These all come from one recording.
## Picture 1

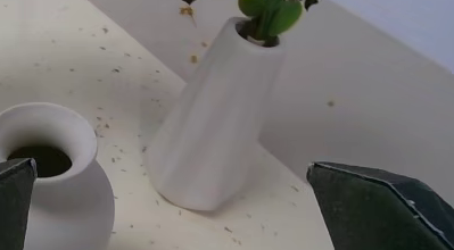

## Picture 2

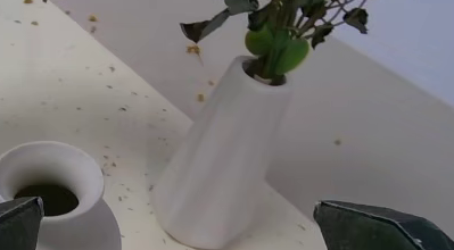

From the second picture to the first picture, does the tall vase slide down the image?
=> no
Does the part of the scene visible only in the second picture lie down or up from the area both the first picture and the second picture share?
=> up
